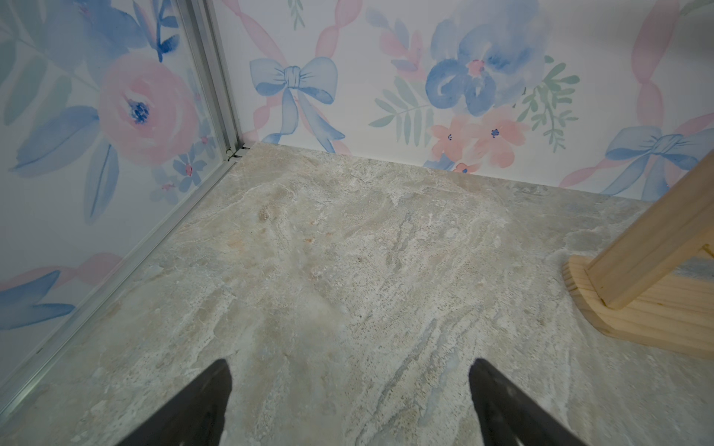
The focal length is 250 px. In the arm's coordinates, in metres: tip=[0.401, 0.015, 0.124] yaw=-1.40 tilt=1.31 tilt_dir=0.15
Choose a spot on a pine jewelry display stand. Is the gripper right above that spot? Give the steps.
Pine jewelry display stand: at (645, 305)
Where the gripper would land: (342, 437)
Error right in the image ~ 0.297 m
Error up in the image ~ 0.096 m
Image right, in the arm's axes = (cos(yaw), sin(yaw)) = (cos(-1.40), sin(-1.40)) = (0.170, -0.985)
Image up, in the arm's axes = (-sin(yaw), cos(yaw)) = (0.985, 0.170)
Move = error right * image right + error up * image up = 0.297 * (0.170, -0.985) + 0.096 * (0.985, 0.170) = (0.145, -0.276) m
Goal = tip + move = (0.401, 0.015) + (0.145, -0.276) = (0.546, -0.261) m
Distance to move = sqrt(0.145**2 + (-0.276)**2) = 0.312 m
Lined up (within 0.02 m)? 0.312 >= 0.02, so no
